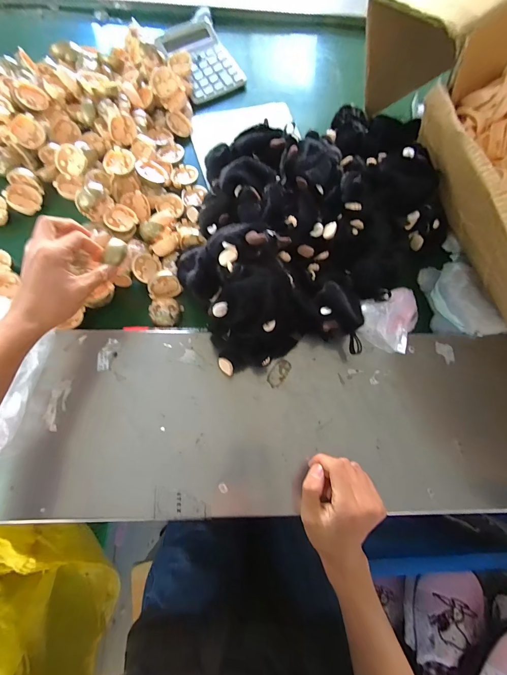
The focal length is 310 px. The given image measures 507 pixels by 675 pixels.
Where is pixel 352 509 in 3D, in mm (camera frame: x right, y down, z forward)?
(104, 182, 328)

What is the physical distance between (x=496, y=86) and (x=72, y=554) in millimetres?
992

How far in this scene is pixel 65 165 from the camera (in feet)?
1.74

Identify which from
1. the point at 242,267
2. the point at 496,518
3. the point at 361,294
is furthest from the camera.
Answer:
the point at 496,518

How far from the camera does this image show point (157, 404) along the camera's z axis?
413 millimetres

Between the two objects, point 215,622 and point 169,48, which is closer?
point 215,622

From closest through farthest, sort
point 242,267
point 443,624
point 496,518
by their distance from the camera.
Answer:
point 242,267, point 443,624, point 496,518

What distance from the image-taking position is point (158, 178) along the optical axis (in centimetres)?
53.3

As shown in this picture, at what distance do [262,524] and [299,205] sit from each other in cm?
49.1

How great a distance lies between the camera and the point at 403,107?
2.109ft

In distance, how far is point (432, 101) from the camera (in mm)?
431

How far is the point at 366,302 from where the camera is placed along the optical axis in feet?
1.52

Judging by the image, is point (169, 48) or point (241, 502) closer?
point (241, 502)

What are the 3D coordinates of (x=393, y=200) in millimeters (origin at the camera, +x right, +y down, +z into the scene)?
(215, -209, 474)

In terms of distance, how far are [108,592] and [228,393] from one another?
654mm

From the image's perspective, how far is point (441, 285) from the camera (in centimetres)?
49.1

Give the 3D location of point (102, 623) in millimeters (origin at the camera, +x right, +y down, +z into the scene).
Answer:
(-363, 691, 748)

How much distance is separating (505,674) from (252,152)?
84.6 centimetres

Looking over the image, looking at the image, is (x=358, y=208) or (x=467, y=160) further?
(x=358, y=208)

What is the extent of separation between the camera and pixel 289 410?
41.9 centimetres

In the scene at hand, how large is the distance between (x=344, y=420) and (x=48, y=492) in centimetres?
40.1

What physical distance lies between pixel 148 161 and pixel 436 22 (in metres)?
0.46

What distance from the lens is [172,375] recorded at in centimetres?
42.7
